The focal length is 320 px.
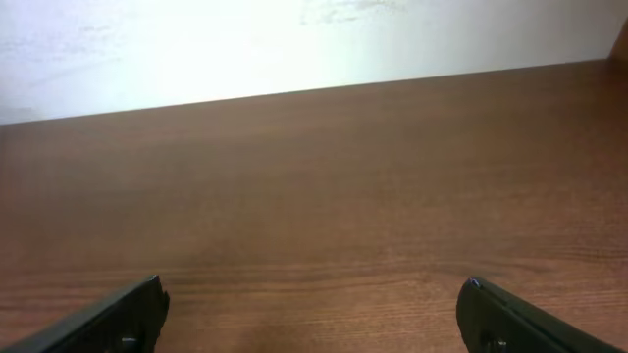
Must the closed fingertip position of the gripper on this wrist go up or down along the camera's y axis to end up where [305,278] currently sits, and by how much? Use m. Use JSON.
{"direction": "down", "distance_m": 0.053}

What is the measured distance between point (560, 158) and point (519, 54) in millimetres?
294

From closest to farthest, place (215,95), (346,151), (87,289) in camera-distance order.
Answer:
1. (87,289)
2. (346,151)
3. (215,95)

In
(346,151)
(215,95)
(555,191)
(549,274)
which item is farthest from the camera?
(215,95)

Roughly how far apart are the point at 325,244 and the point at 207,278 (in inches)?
4.29

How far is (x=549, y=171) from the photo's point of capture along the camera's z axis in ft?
1.132

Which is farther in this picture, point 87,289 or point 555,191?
point 555,191

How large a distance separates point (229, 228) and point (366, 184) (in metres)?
0.156

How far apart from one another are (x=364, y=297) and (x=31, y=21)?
655 mm

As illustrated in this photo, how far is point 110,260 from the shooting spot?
1.010 ft

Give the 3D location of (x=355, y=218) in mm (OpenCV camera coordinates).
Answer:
(45, 43, 319)

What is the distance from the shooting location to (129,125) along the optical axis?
0.553m

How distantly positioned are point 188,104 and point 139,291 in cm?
57.2

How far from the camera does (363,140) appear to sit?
43.3cm

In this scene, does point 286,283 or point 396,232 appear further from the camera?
point 396,232

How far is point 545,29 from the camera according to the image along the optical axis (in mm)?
538

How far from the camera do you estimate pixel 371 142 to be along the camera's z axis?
1.400ft

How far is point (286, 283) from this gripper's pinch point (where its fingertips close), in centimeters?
18.3

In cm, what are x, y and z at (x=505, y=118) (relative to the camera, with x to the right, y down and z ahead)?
(27.2, -8.0, 44.2)

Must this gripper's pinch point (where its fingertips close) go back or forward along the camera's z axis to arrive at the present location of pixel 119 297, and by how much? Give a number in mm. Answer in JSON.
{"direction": "back", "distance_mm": 21}

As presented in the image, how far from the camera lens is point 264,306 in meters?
0.253

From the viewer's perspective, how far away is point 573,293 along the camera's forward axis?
0.234m

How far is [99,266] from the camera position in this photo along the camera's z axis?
0.304 meters

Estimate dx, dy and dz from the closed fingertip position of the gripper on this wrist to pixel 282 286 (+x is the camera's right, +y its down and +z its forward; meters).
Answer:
(-0.024, 0.058, 0.170)

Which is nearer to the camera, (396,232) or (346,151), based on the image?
(396,232)

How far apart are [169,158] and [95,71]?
0.268m

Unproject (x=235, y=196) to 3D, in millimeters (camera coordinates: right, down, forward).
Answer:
(-86, 24, 366)
